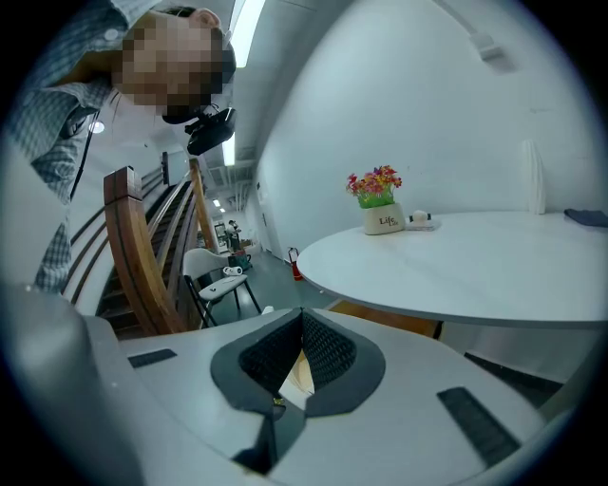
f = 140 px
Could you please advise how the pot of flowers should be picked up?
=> Grip the pot gently by its sides and keep it level, without squeezing the blooms.
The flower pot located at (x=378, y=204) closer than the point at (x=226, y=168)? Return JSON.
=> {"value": true}
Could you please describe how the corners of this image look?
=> Dark and rounded off
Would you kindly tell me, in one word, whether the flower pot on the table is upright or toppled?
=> Upright
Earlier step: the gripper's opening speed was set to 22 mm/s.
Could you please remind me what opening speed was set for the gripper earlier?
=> The gripper's opening speed was set to 22 mm/s.
